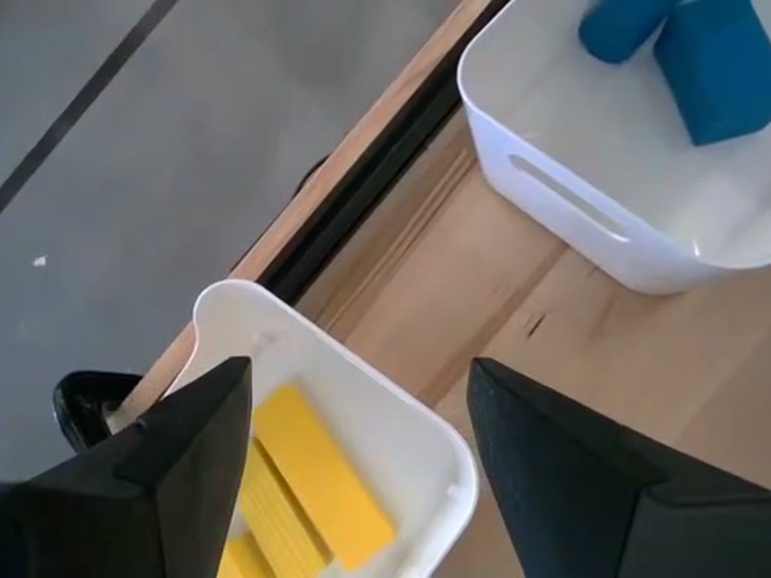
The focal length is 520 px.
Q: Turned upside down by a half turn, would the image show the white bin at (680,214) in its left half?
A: yes
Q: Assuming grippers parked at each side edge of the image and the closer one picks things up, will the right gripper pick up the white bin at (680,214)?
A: yes
